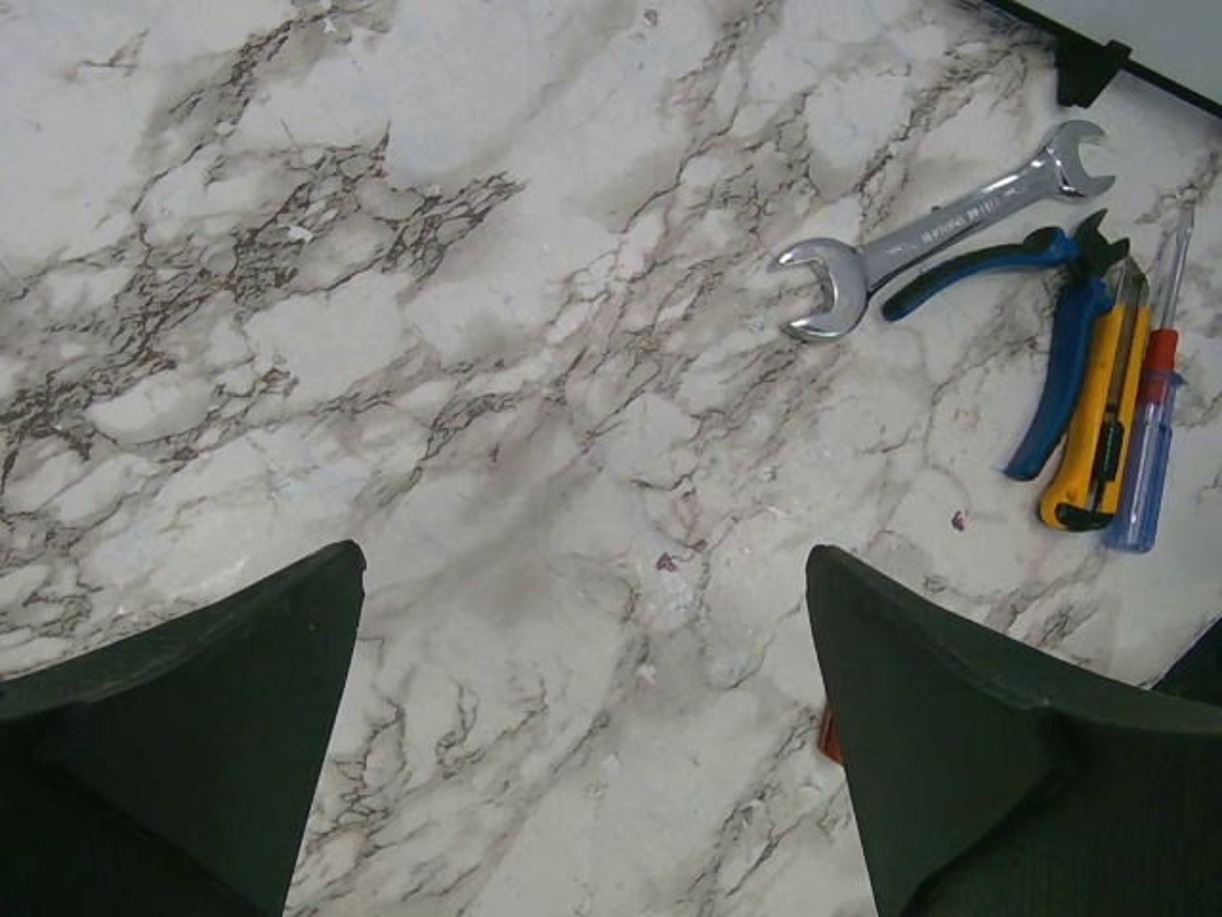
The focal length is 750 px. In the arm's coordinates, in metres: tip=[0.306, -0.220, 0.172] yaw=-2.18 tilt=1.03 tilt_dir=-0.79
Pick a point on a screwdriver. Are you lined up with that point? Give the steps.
Screwdriver: pixel (1135, 526)
Spot straight below the gripper: (489, 563)
Gap right in the picture ~ 0.321 m
Gap up in the picture ~ 0.018 m
Picture right, in the arm's axes = (cos(yaw), sin(yaw)) = (cos(-2.18), sin(-2.18)) = (-0.572, -0.820)
Picture up, in the arm's axes = (-sin(yaw), cos(yaw)) = (0.820, -0.572)
Move = gap right * picture right + gap up * picture up = 0.321 * (-0.572, -0.820) + 0.018 * (0.820, -0.572) = (-0.169, -0.274) m
Goal = tip + move = (0.306, -0.220) + (-0.169, -0.274) = (0.137, -0.494) m
Distance to move = sqrt((-0.169)**2 + (-0.274)**2) = 0.322 m
Lined up (within 0.02 m)? 0.322 >= 0.02, so no
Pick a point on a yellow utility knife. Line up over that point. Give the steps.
Yellow utility knife: pixel (1079, 501)
Spot straight below the gripper: (489, 563)
Gap right in the picture ~ 0.284 m
Gap up in the picture ~ 0.030 m
Picture right, in the arm's axes = (cos(yaw), sin(yaw)) = (cos(-2.18), sin(-2.18)) = (-0.572, -0.820)
Picture up, in the arm's axes = (-sin(yaw), cos(yaw)) = (0.820, -0.572)
Move = gap right * picture right + gap up * picture up = 0.284 * (-0.572, -0.820) + 0.030 * (0.820, -0.572) = (-0.138, -0.250) m
Goal = tip + move = (0.306, -0.220) + (-0.138, -0.250) = (0.168, -0.470) m
Distance to move = sqrt((-0.138)**2 + (-0.250)**2) = 0.286 m
Lined up already (within 0.02 m)? 0.286 >= 0.02, so no
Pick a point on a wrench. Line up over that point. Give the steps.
Wrench: pixel (854, 272)
Spot straight below the gripper: (489, 563)
Gap right in the picture ~ 0.164 m
Gap up in the picture ~ 0.134 m
Picture right, in the arm's axes = (cos(yaw), sin(yaw)) = (cos(-2.18), sin(-2.18)) = (-0.572, -0.820)
Picture up, in the arm's axes = (-sin(yaw), cos(yaw)) = (0.820, -0.572)
Move = gap right * picture right + gap up * picture up = 0.164 * (-0.572, -0.820) + 0.134 * (0.820, -0.572) = (0.016, -0.211) m
Goal = tip + move = (0.306, -0.220) + (0.016, -0.211) = (0.322, -0.431) m
Distance to move = sqrt(0.016**2 + (-0.211)**2) = 0.212 m
Lined up already (within 0.02 m)? 0.212 >= 0.02, so no
